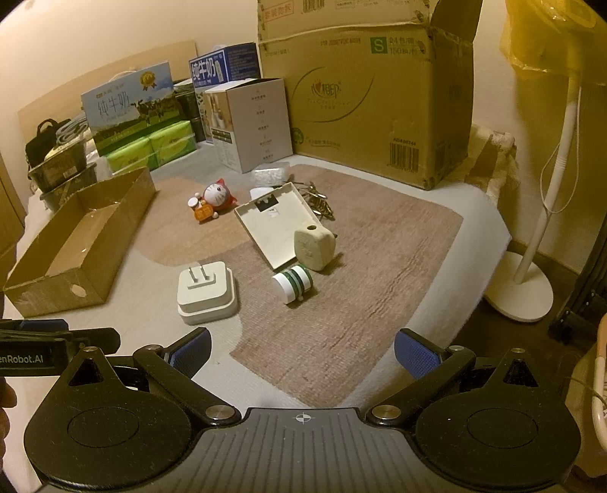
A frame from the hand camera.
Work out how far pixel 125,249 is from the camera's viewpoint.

About 395 mm from the camera.

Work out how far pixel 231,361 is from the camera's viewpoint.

About 240 mm from the camera.

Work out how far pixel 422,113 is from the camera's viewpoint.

About 354 mm from the camera.

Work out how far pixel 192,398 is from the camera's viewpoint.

About 61 mm from the camera.

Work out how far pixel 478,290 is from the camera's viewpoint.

About 330 mm from the camera.

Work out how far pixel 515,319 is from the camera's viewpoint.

About 705 mm from the camera.

